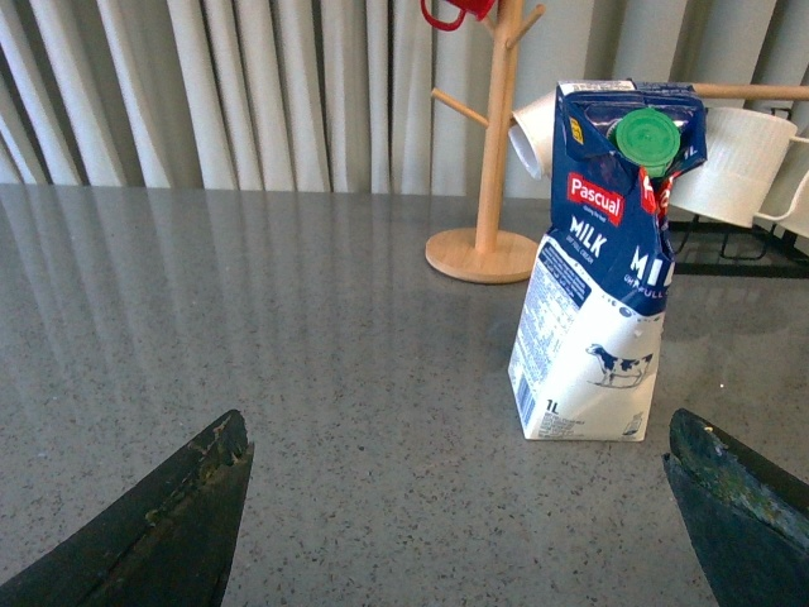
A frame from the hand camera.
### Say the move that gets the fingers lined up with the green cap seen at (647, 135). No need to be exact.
104 mm right and 24 mm up, roughly.

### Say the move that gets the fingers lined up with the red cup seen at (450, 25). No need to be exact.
32 mm right and 66 mm up, roughly.

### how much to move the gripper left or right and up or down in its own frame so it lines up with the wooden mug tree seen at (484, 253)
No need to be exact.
It's 75 mm right and 142 mm down.

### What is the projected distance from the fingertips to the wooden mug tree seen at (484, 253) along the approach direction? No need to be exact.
About 409 mm.

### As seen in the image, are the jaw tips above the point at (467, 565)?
Yes.

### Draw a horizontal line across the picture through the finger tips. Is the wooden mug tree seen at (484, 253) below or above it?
The wooden mug tree seen at (484, 253) appears above the finger tips in the picture.

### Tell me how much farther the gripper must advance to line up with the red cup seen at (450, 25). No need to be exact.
Still 428 mm.

